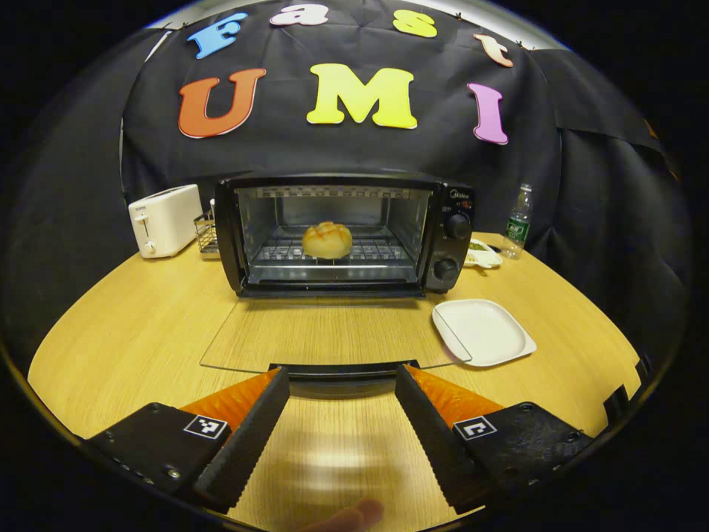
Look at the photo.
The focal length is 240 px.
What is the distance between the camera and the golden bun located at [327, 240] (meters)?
Approximately 0.319 meters.
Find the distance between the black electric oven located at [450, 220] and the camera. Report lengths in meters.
Approximately 0.269 meters.
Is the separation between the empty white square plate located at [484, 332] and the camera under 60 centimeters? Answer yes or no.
Yes.
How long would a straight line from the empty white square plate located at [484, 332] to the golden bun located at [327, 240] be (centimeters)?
Approximately 25.6 centimeters.
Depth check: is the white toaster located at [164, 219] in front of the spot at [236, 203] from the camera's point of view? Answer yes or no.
No.
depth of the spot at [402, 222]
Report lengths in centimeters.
Approximately 37.7 centimeters.
